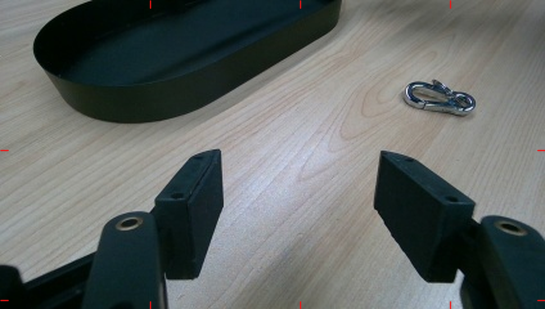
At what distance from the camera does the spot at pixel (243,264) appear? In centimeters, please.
13.1
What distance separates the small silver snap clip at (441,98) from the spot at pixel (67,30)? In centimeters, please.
30.3
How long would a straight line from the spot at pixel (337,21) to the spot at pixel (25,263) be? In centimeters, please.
30.6
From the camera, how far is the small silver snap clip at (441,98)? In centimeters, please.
20.5
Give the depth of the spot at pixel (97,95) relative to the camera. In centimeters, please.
17.5
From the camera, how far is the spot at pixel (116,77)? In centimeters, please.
22.2
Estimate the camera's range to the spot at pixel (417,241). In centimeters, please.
7.6
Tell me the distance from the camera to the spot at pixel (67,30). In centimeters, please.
23.0
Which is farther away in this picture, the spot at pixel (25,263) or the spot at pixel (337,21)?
spot at pixel (337,21)
